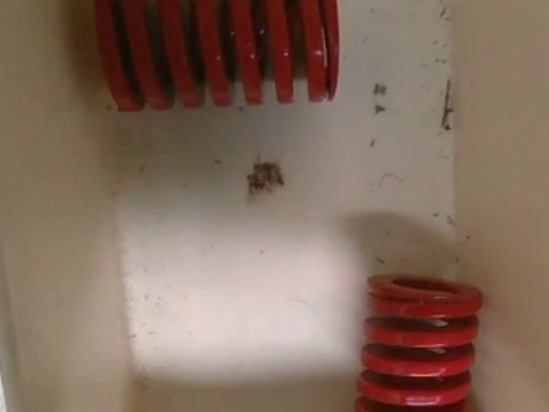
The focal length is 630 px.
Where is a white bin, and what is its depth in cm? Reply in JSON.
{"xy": [178, 313], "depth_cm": 17.4}
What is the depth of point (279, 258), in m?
0.173
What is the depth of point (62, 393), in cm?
12.4
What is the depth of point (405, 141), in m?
0.170
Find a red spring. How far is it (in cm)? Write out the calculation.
Pixel: (190, 33)
Opposite edges: (100, 43), (337, 30)
Apparent size = √((337 - 100)² + (43 - 30)²) = 237 px
True size ≈ 5.1 cm
Distance = focal length · true size / apparent size = 630 · 5.1 / 237 = 13.6 cm
